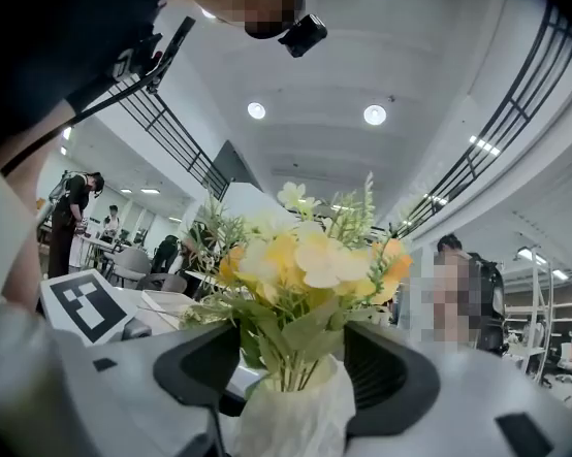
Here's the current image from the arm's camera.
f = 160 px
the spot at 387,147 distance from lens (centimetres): 385.4
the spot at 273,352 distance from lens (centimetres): 8.1
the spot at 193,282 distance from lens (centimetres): 148.0
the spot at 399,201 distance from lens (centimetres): 496.6
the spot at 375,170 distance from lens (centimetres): 472.4
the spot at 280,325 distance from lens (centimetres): 8.0
